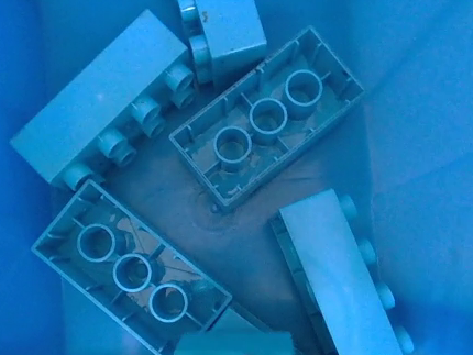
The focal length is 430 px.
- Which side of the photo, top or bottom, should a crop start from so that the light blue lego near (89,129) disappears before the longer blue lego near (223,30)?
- bottom
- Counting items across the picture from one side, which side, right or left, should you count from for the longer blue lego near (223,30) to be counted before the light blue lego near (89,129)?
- right
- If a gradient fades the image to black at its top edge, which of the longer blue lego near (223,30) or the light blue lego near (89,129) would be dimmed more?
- the longer blue lego
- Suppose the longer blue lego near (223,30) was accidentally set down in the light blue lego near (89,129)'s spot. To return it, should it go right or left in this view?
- right
